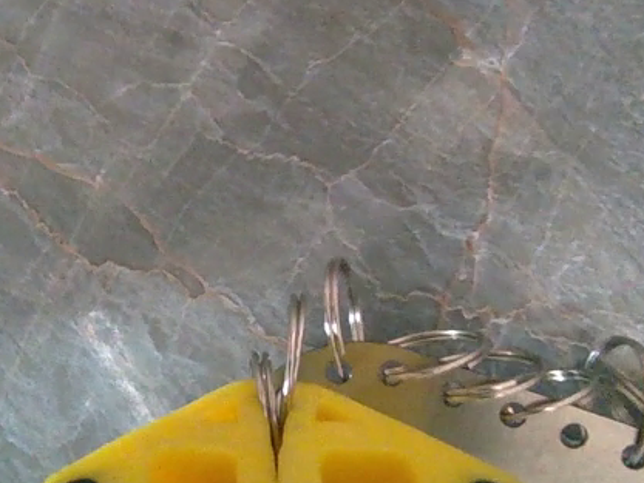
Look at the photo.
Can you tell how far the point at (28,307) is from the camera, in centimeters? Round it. 14 cm.
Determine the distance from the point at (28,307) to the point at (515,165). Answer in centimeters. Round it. 12 cm.
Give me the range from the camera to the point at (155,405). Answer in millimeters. 136 mm.
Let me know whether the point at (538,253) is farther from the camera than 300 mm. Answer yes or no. No.
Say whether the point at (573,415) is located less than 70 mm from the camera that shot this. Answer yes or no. No.
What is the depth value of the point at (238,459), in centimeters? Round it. 7 cm.
